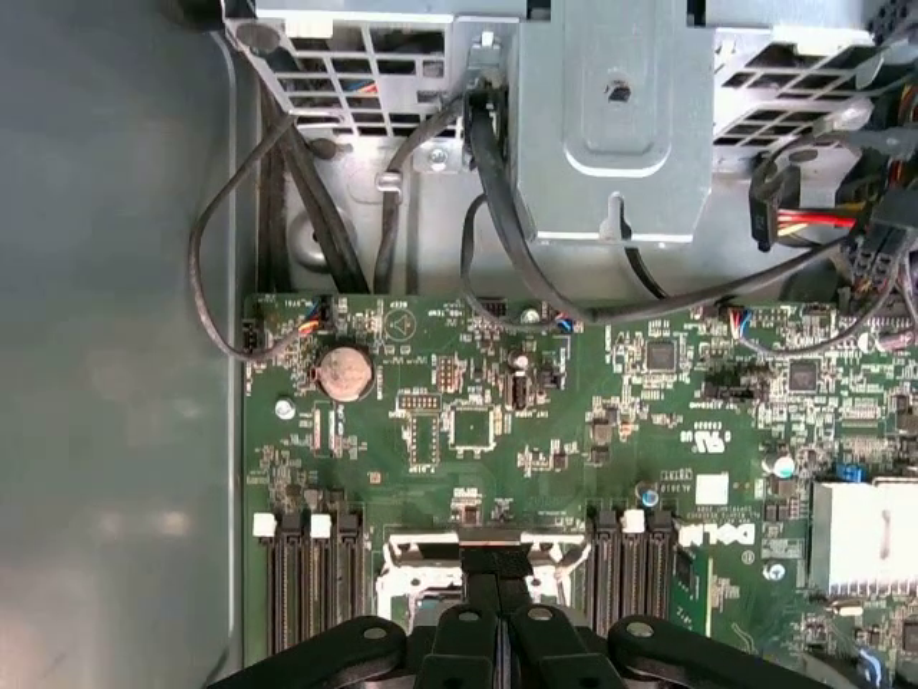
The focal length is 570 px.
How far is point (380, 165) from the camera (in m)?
0.236
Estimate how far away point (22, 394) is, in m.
0.107
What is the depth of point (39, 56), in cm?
11.2
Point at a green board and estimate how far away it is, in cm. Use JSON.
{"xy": [623, 415], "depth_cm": 22.3}
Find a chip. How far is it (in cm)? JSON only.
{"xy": [661, 350], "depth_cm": 22.2}
